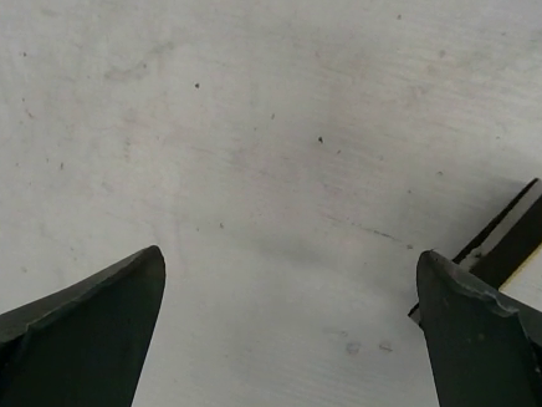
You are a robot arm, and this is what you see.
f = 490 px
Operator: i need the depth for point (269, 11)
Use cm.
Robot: 22.1 cm
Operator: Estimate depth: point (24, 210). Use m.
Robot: 0.280 m
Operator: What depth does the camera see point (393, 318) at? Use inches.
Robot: 8.6 in
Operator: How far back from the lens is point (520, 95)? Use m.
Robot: 0.190 m
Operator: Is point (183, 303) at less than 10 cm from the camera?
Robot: No
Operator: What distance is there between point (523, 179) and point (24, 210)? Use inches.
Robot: 10.1 in
